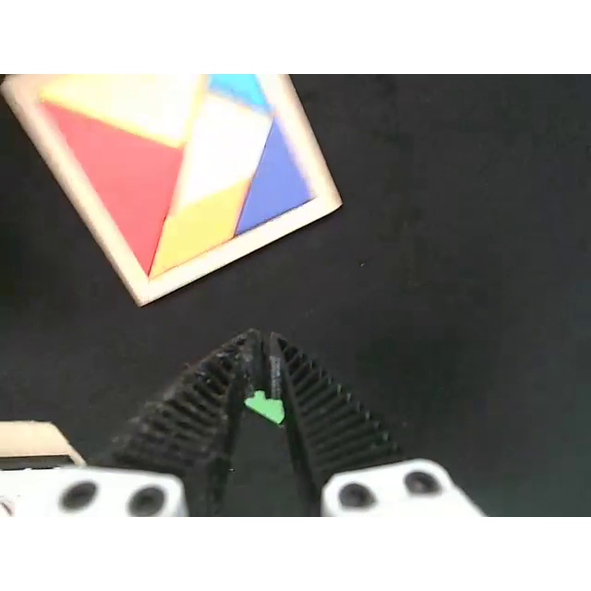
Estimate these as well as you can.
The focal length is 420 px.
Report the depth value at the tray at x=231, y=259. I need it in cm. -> 22.6 cm
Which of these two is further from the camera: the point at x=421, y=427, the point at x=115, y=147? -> The point at x=421, y=427
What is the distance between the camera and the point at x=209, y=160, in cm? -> 21.4 cm
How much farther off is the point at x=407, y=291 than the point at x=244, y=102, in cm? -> 4.5 cm
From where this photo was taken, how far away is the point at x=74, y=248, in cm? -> 21.3 cm
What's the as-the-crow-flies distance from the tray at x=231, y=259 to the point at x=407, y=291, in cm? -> 10.8 cm
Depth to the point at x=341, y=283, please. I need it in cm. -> 24.6 cm
